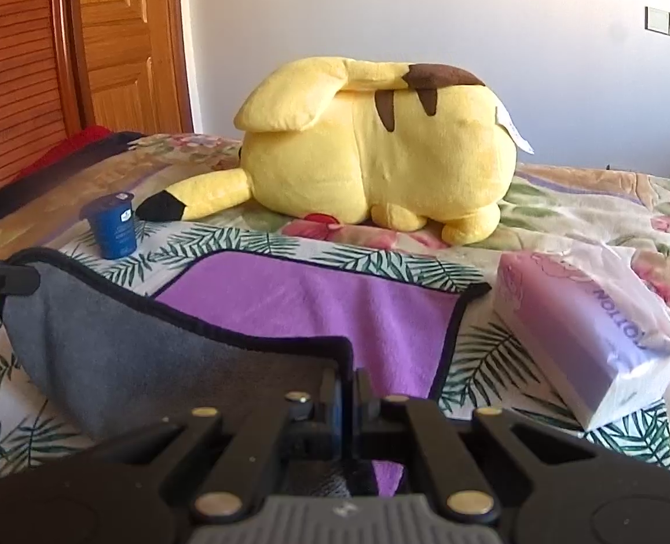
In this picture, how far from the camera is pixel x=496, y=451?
Approximately 7.1 cm.
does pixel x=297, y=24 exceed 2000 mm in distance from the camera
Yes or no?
no
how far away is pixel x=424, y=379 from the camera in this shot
The camera is 29.1 cm from pixel x=424, y=379.
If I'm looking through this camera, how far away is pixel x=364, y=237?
It's roughly 52.4 cm from the lens.
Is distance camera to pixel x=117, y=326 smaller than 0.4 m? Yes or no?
yes
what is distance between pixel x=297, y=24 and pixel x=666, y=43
Looks like 135.2 cm.
